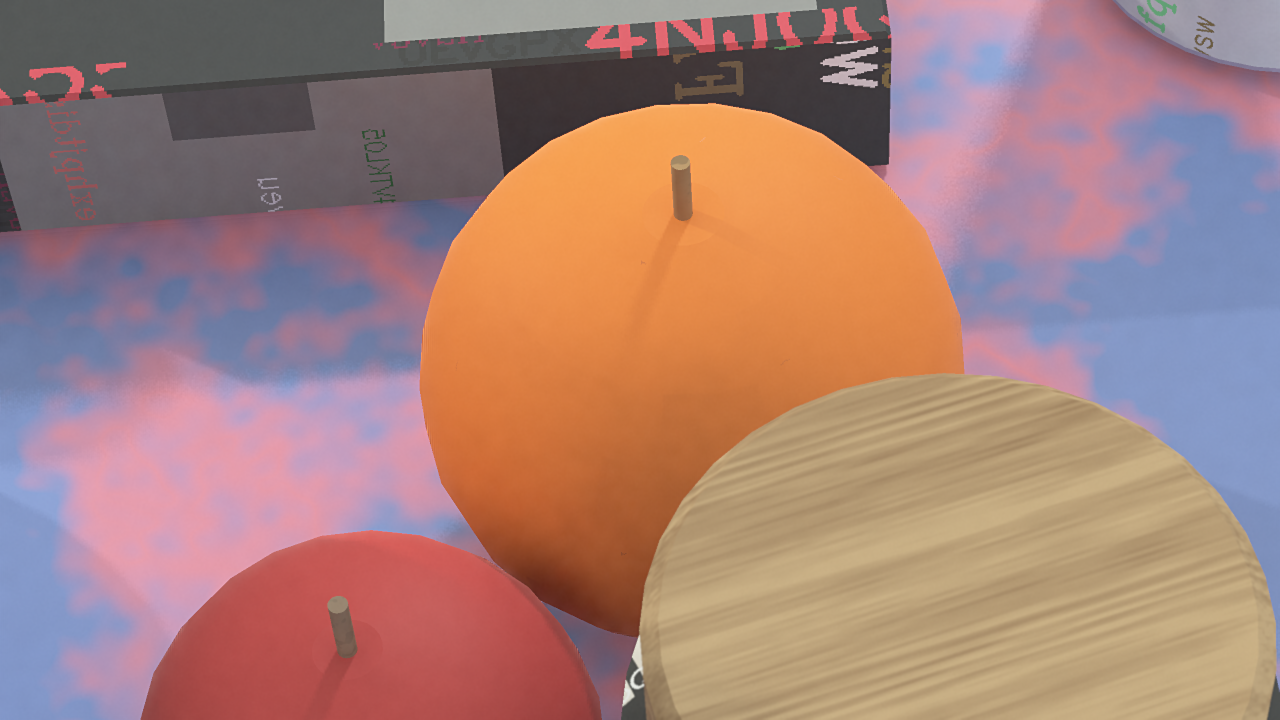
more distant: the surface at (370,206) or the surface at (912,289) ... the surface at (370,206)
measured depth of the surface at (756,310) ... 43 centimeters
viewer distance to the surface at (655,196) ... 44 centimeters
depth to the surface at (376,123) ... 51 centimeters
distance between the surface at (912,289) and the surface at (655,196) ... 4 centimeters
